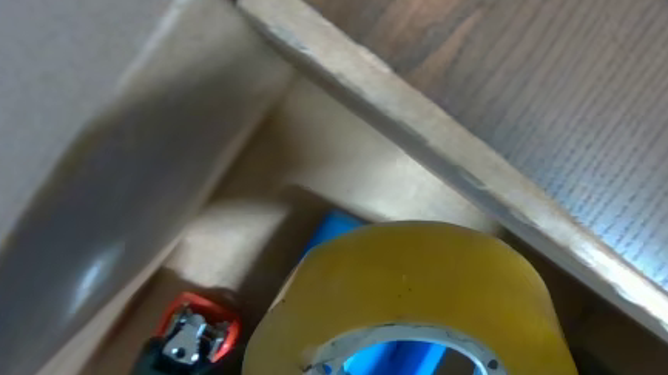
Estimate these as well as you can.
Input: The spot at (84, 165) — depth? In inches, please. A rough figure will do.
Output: About 3 in
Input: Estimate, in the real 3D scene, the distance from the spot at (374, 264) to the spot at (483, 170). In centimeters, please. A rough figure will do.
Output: About 2 cm
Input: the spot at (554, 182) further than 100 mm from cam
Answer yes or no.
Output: Yes
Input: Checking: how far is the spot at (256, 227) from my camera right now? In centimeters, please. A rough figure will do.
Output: About 17 cm
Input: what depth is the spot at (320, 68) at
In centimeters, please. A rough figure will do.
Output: About 7 cm
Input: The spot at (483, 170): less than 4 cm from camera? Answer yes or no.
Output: No
